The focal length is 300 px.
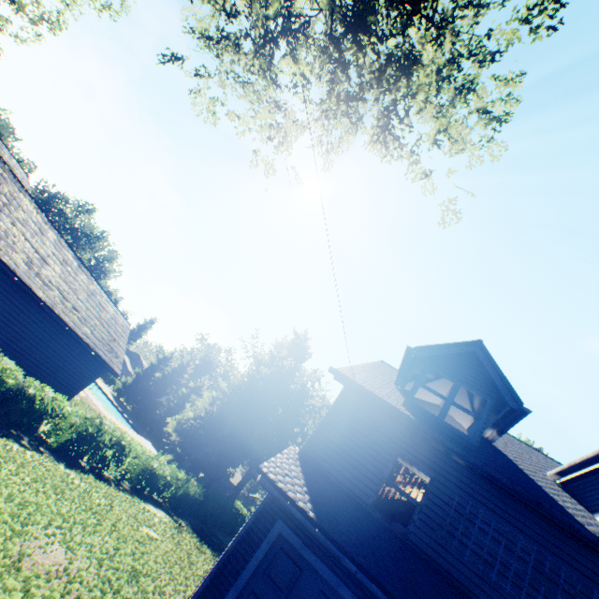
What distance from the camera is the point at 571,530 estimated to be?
6.40m

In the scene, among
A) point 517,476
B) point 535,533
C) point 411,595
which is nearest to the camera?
point 411,595

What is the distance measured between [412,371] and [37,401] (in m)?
13.1

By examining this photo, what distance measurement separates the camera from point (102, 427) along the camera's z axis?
13383mm

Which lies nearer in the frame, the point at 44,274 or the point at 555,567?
the point at 555,567

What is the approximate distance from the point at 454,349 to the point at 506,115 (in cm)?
650

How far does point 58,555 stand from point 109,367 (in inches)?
441

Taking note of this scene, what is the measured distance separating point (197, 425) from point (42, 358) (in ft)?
87.3

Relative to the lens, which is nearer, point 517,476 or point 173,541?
point 517,476

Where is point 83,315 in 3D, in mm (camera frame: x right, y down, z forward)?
(-10416, 791, 14461)

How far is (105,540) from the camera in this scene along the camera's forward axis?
312 inches

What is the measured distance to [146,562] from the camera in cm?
834

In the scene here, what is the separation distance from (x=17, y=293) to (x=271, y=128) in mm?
11418

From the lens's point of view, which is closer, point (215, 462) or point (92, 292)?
point (92, 292)

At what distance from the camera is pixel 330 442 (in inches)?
321

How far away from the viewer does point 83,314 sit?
14.5m

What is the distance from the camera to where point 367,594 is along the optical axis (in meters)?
6.12

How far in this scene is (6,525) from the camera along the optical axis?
5.69 metres

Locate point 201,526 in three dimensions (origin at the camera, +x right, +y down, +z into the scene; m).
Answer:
(-7.87, 18.27, 24.11)

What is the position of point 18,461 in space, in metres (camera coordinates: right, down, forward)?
(-7.81, 4.51, 8.31)

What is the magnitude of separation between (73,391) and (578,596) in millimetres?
19292

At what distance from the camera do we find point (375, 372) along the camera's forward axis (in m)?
11.7

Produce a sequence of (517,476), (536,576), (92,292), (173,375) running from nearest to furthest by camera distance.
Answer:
(536,576) < (517,476) < (92,292) < (173,375)
